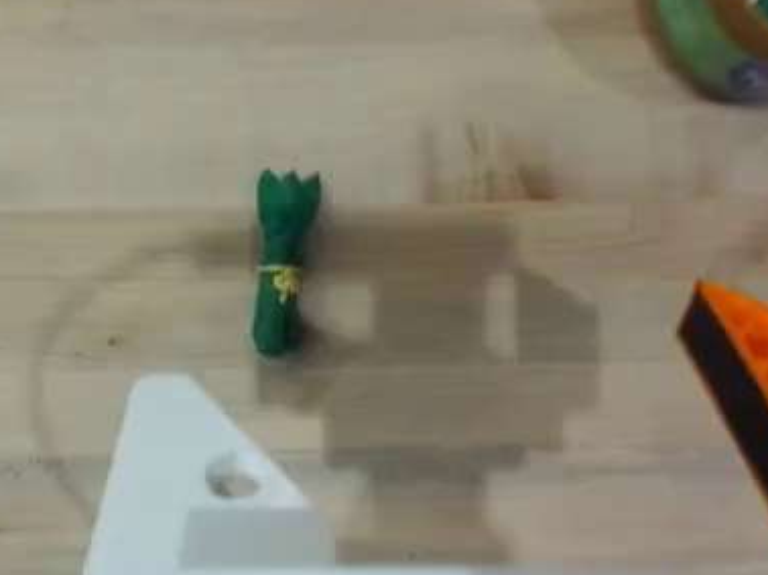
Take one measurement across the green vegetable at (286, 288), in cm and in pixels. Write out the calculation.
True size ≈ 10.2 cm
Edges: (284, 355), (290, 172)
Size in pixels = √((290 − 284)² + (355 − 172)²) = 183 px
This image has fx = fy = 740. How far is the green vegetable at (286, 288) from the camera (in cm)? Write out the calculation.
Depth = focal length × true size ÷ size in pixels = 740 × 10.2 ÷ 183 = 41.2 cm
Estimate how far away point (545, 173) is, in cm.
43.0
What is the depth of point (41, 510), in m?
0.412
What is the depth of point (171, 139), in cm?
43.1
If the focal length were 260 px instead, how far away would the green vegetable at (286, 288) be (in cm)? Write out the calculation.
Depth = focal length × true size ÷ size in pixels = 260 × 10.2 ÷ 183 = 14.5 cm
